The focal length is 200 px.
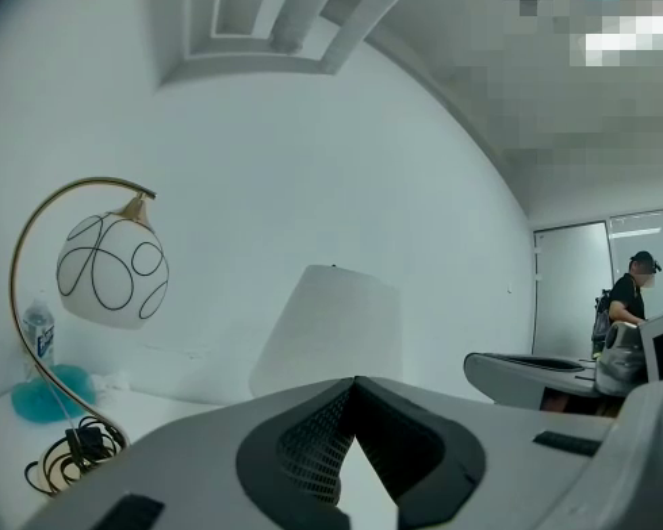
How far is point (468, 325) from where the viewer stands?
920 mm

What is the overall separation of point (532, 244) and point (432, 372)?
2357mm

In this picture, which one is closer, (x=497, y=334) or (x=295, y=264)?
(x=295, y=264)

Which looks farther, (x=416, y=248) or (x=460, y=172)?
(x=460, y=172)

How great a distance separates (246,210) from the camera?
0.517 m

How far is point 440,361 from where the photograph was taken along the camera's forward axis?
2.589ft

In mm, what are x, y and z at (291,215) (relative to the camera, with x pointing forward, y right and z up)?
(568, -113, 138)

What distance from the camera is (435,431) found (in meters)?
0.048

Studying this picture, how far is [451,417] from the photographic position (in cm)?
5.5

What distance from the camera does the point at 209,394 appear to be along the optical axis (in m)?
0.432

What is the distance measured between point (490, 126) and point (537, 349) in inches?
101.06

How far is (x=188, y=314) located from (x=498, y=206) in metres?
1.970

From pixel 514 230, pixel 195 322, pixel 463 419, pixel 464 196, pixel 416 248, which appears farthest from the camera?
pixel 514 230

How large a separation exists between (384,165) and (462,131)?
39.36 inches

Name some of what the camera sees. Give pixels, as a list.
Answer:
- person (624,308)
- patterned globe (110,268)

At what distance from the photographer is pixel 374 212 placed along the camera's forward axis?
2.283ft

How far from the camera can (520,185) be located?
179.6 cm

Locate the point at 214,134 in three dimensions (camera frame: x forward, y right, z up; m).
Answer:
(0.493, -0.334, 0.363)
